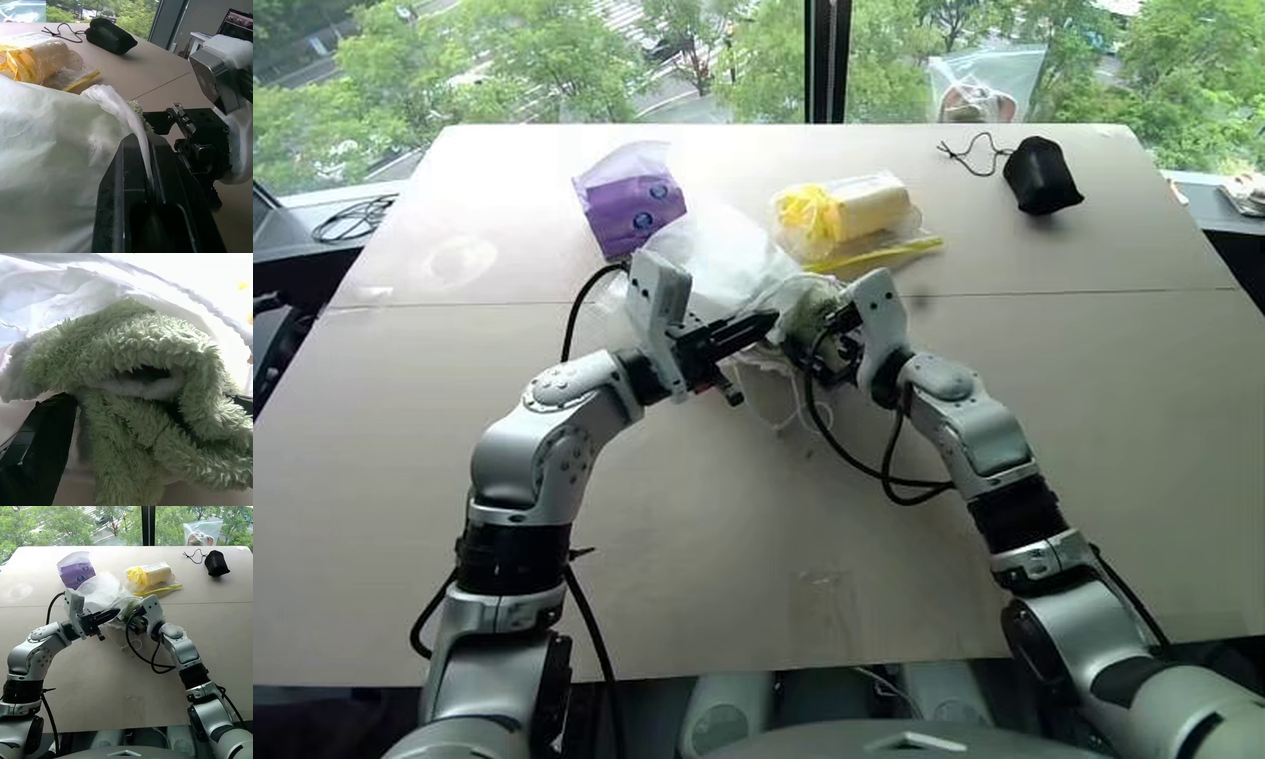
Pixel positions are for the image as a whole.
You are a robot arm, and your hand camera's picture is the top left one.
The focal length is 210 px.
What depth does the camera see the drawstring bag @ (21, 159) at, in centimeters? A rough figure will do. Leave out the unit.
8
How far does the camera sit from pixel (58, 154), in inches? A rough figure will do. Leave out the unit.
4
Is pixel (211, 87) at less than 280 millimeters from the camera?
Yes
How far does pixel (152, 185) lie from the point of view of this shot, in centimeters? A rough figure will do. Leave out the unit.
6
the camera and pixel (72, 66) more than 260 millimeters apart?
Yes
